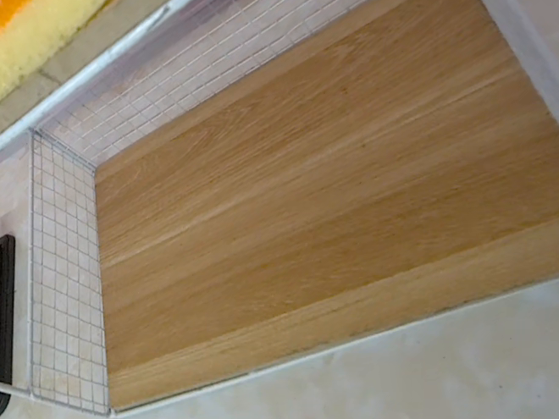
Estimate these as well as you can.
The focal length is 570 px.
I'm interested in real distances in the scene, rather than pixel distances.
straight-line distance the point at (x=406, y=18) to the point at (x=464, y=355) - 0.187 meters
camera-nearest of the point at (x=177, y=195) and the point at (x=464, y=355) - the point at (x=464, y=355)
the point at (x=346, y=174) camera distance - 0.365 meters
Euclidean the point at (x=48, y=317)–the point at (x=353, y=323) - 0.254 meters
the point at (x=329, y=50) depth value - 0.400 meters
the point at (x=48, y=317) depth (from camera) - 0.449 meters
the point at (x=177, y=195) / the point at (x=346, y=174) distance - 0.122 meters
